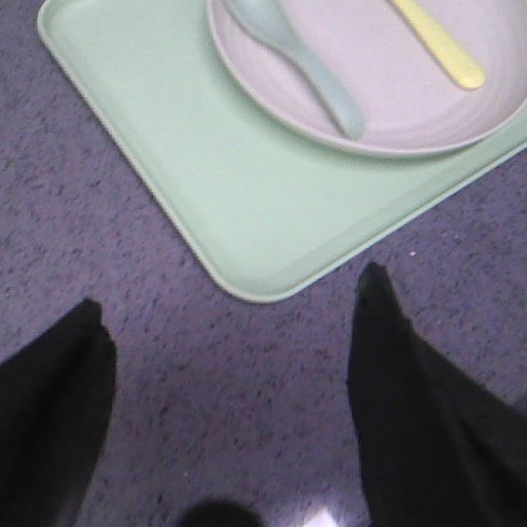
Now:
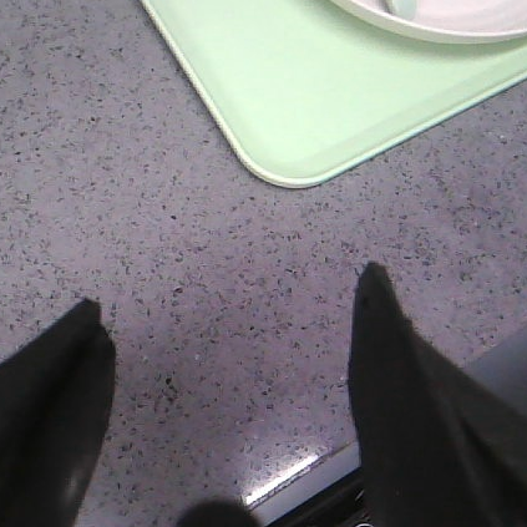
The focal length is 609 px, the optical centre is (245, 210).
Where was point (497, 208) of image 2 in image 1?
[457, 306]
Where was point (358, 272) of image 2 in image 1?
[332, 380]
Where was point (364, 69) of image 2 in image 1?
[323, 182]
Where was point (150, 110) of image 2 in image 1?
[128, 237]
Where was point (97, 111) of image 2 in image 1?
[79, 242]
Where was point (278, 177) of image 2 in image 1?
[250, 295]
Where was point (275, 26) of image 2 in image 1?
[240, 149]
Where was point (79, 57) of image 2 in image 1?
[59, 194]
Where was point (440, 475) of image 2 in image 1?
on the gripper
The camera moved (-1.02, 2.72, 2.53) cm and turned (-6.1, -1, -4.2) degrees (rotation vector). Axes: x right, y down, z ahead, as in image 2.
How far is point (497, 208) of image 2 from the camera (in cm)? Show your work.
In image 1: (457, 306)
Lens distortion: small
Without the rotation = (457, 306) rotated by (6.1, 1, 4.2) degrees = (461, 256)
Disparity in y = 256 − 208 = 48 px
Pixels from centre = 256 − 210 = 46 px
Depth = (focal length × move down − pixels from centre × move ahead) / disparity = (609 × 2.72 − 46 × 2.53) / 48 = (1656.48 − 116.38) / 48 = 1540.1 / 48 = 32.1 cm
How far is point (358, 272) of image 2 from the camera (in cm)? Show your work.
In image 1: (332, 380)
Lens distortion: small
Without the rotation = (332, 380) rotated by (6.1, 1, 4.2) degrees = (331, 318)
Disparity in y = 318 − 272 = 46 px
Pixels from centre = 318 − 210 = 108 px
Depth = (focal length × move down − pixels from centre × move ahead) / disparity = (609 × 2.72 − 108 × 2.53) / 46 = (1656.48 − 273.24) / 46 = 1383.24 / 46 = 30.1 cm
